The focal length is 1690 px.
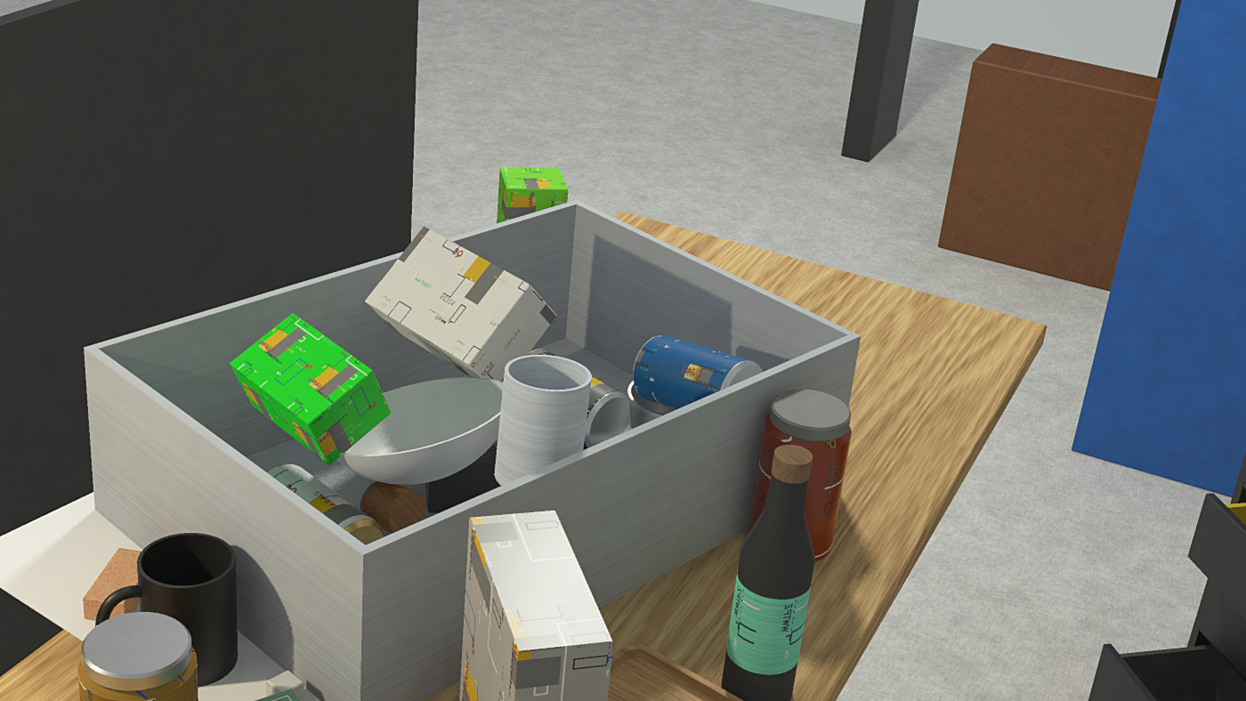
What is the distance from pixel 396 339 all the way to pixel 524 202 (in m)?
0.23

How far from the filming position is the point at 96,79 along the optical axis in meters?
1.77

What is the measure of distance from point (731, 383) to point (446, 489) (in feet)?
0.94

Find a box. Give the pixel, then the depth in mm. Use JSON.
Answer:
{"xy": [311, 388], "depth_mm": 1457}

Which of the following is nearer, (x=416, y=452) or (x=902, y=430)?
(x=416, y=452)

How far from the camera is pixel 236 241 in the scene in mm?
2079

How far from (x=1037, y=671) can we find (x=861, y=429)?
1110 millimetres

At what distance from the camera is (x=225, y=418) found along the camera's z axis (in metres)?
1.62

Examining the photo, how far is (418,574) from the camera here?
1.30 m

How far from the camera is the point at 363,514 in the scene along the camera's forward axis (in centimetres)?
148.2

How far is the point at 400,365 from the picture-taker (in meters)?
1.77

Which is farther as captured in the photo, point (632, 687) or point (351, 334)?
point (351, 334)

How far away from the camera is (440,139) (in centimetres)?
463.0

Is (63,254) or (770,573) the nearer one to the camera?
(770,573)

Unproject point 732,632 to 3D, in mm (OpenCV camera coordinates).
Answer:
(89, 230, 1381)

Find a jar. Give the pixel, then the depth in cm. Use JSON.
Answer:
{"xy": [138, 660], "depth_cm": 122.6}

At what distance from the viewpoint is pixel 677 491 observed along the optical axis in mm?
1517

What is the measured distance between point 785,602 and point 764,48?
4.46m

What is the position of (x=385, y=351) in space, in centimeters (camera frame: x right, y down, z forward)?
(-24.5, 0.1, 174.5)
